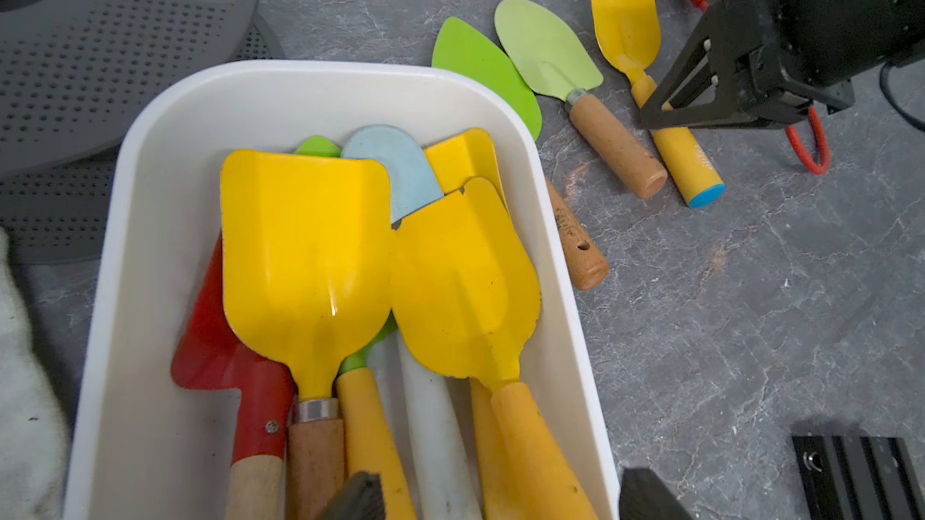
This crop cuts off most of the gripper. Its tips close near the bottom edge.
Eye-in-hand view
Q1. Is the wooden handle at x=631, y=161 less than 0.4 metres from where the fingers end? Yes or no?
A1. yes

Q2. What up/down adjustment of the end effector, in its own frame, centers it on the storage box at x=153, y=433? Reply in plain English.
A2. The TCP, moving up or down in the gripper frame to center on the storage box at x=153, y=433, needs to go 0.022 metres down.

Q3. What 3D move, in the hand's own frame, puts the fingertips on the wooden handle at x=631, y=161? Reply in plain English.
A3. Using the gripper's own axes, the move from the fingertips to the wooden handle at x=631, y=161 is 0.085 metres to the right, 0.030 metres up and 0.191 metres forward.

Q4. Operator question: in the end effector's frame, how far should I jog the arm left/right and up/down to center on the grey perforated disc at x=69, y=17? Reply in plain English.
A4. To line the gripper up with the grey perforated disc at x=69, y=17 in its own frame, it should move 0.172 metres to the left and 0.100 metres up.

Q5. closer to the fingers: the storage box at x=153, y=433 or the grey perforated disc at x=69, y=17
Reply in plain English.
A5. Among the storage box and the grey perforated disc at x=69, y=17, the end effector's fingertips are closer to the storage box.

